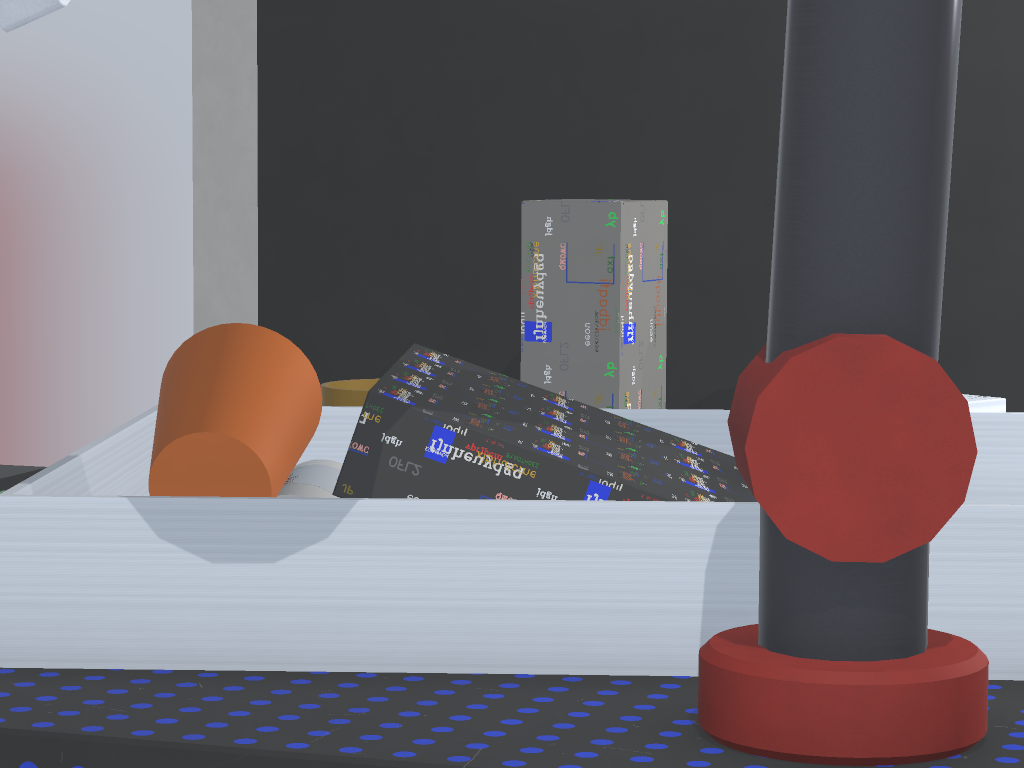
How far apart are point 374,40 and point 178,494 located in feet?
2.539

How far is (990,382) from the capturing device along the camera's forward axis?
172.2cm

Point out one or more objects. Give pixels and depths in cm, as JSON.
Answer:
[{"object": "cup", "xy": [233, 414], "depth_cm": 113.0}]

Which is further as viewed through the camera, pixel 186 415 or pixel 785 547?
pixel 186 415

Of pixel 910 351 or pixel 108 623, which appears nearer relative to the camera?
pixel 910 351

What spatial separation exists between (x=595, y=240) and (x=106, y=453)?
1.324 feet

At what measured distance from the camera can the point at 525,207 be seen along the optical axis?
5.243 ft

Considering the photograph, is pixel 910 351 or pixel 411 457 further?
pixel 411 457

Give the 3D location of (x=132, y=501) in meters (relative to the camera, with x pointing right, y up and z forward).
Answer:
(-0.163, -0.051, 1.080)

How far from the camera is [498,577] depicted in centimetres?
107.8

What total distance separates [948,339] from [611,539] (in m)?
0.709

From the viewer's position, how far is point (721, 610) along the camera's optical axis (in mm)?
1076

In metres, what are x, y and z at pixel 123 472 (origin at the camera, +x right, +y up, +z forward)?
(-0.208, -0.047, 1.346)

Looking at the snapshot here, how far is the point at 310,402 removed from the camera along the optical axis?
119.6 cm

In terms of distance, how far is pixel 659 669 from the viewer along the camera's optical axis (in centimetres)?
107.9

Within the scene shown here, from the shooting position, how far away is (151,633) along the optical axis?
1.085 meters

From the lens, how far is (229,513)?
107.9 cm

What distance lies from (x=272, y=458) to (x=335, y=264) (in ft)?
2.435
